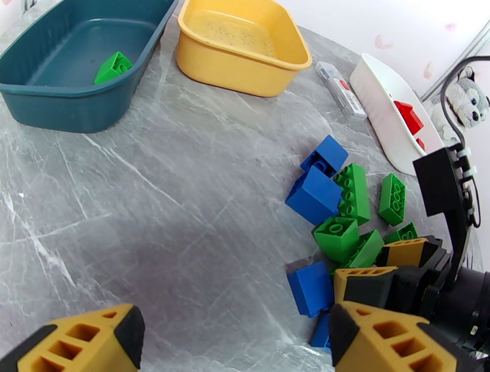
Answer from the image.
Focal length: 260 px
Measuring sideways from the small green square lego near [368, 248], which edge of the frame, left or right, could a ruler reach in the shortest distance?
Answer:
right
Which border of the frame, right or left, lies nearest the small green square lego near [368, 248]?
Answer:
right
